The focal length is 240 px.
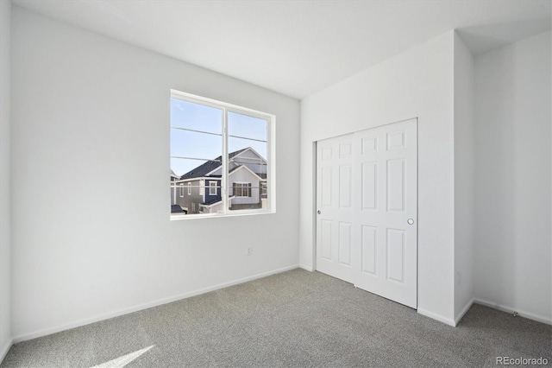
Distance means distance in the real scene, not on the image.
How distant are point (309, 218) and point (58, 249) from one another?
2.99 meters

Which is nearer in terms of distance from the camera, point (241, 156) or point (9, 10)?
point (9, 10)

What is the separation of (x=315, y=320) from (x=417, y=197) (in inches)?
64.4

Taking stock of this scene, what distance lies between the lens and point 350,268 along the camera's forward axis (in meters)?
3.29

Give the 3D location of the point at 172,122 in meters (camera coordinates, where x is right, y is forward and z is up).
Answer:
(-1.23, 2.91, 0.74)

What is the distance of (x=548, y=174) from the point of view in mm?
2332

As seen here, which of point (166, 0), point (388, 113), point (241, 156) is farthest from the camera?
point (241, 156)

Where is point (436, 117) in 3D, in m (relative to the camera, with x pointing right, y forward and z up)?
(1.59, 2.41, 0.66)

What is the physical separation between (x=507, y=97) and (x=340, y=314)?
2.86 meters

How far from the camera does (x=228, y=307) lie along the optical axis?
2.64m

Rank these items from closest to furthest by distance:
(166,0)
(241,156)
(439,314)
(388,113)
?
(166,0) < (439,314) < (388,113) < (241,156)

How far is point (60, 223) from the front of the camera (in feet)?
7.13

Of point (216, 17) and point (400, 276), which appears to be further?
point (400, 276)

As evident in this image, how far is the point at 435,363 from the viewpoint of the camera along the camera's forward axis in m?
1.77

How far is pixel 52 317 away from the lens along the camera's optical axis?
213 cm

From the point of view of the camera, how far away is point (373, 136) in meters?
2.99

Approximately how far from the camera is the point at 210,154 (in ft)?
10.5

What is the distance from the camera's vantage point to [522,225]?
2.48 metres

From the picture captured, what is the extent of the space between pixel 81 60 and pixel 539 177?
14.8 ft

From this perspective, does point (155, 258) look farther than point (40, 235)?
Yes

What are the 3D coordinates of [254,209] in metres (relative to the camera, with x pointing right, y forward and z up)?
(-0.33, 3.64, -0.38)

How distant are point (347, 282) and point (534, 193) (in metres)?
2.21

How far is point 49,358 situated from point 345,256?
10.2 ft
